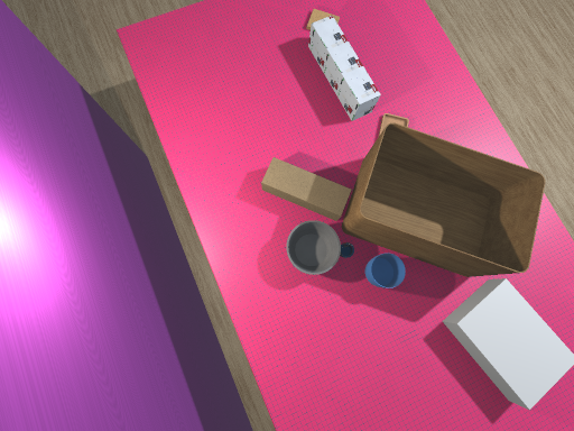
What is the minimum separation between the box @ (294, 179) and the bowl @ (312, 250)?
~0.032 metres
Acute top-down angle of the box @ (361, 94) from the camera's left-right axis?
~63°
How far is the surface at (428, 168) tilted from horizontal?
~90°
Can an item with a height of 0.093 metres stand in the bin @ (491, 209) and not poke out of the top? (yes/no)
yes
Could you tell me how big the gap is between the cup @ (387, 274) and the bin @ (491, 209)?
~0.023 metres
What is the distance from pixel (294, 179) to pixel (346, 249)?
~0.219 metres
